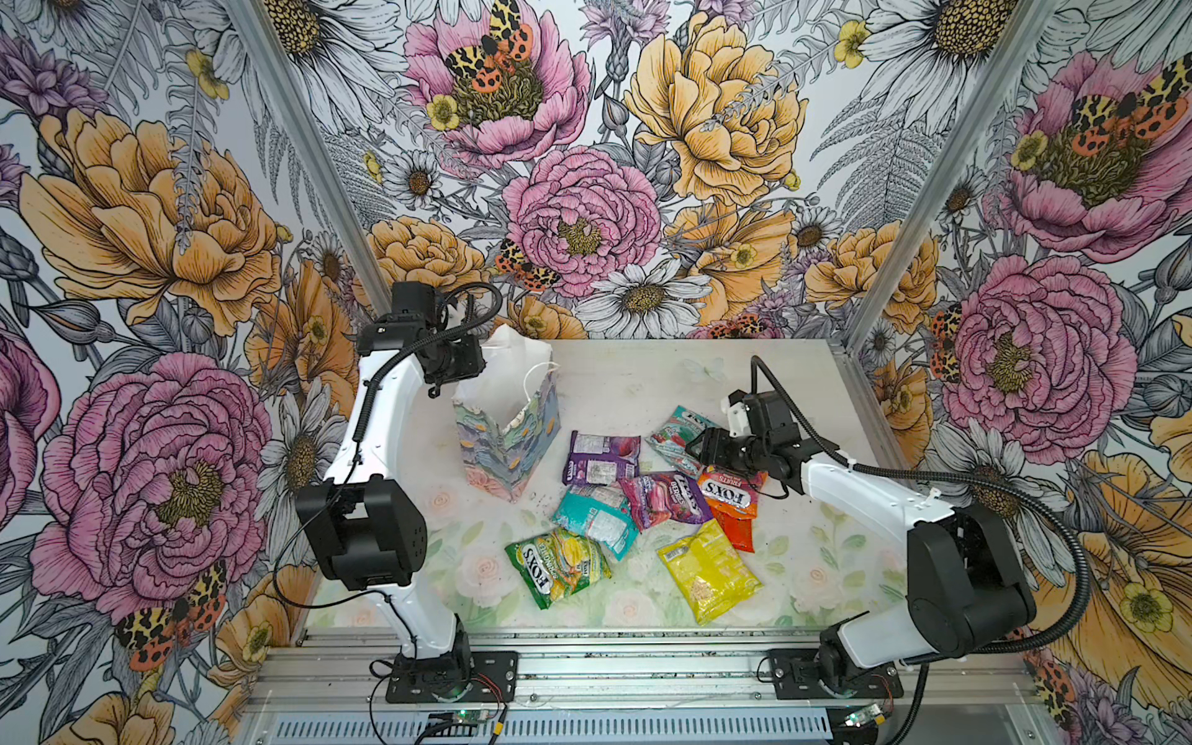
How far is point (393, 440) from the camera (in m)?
0.52
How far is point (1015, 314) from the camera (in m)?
0.78
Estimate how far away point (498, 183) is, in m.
0.95
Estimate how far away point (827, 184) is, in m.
0.96
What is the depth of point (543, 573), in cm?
83.3
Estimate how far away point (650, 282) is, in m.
1.13
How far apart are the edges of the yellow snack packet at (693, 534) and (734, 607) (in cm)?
13.7
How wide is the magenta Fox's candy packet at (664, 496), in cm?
10.0
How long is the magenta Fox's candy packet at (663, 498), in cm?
16.4
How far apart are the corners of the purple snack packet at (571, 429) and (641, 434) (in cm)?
15.3
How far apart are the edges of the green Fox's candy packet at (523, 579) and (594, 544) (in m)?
0.14
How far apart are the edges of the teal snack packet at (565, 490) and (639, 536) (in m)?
0.17
